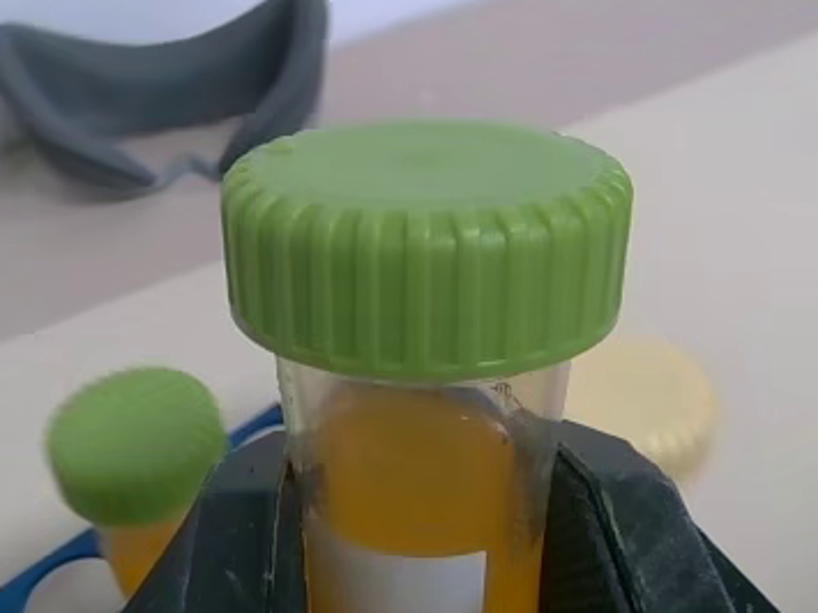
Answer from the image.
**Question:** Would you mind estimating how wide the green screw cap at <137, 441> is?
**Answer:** 3.5 centimeters

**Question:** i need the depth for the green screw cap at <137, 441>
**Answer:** 18.0 centimeters

